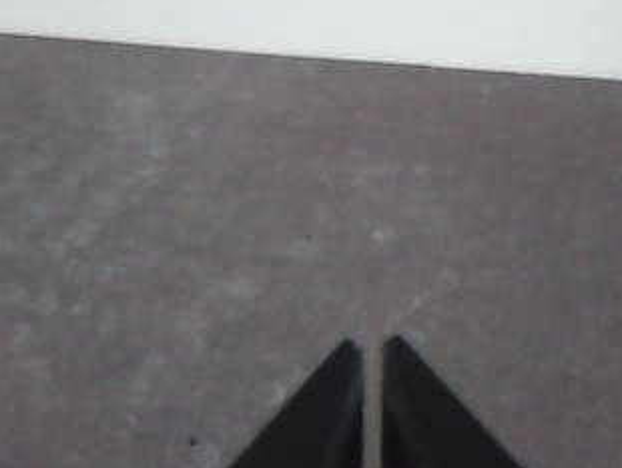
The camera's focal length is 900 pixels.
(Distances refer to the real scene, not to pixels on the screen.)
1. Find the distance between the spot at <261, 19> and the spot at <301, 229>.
11.4 inches.
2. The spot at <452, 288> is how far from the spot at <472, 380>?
2.8 inches.
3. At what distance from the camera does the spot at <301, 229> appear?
19.7 inches.
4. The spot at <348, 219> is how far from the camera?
20.1 inches.
